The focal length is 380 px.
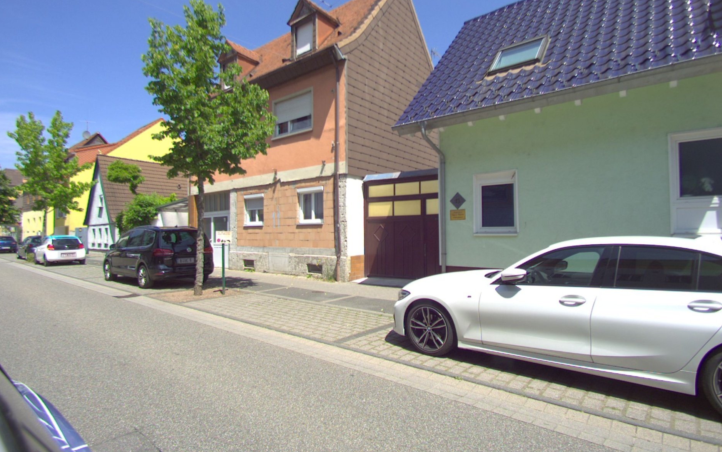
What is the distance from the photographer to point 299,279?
12.1 metres

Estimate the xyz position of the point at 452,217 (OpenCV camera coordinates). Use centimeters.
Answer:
(225, -19, 953)

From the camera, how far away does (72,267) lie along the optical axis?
1754cm

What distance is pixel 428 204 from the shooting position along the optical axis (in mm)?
11255

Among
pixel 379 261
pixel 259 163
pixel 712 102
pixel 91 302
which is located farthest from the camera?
pixel 259 163

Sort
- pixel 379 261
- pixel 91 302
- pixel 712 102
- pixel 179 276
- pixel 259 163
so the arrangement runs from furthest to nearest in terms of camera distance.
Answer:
1. pixel 259 163
2. pixel 379 261
3. pixel 179 276
4. pixel 91 302
5. pixel 712 102

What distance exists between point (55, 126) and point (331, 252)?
68.1 feet

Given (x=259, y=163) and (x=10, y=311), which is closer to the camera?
(x=10, y=311)

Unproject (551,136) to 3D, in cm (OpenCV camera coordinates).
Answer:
(401, -183, 815)

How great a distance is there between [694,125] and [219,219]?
57.8ft

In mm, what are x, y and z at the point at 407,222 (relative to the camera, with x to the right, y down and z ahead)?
(1407, -104, 11569)

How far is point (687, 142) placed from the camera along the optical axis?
272 inches

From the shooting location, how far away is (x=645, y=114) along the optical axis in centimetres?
719

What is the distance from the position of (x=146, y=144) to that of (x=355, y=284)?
32.4 m

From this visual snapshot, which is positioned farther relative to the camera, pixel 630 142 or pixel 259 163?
pixel 259 163

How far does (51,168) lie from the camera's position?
68.9ft

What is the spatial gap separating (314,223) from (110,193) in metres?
19.9

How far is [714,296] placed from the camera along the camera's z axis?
3106 millimetres

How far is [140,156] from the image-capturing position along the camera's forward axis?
3465 centimetres

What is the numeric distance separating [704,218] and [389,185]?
24.0 ft

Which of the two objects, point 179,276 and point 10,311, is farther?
point 179,276

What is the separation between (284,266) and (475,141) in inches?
301

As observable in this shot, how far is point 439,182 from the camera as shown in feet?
31.9
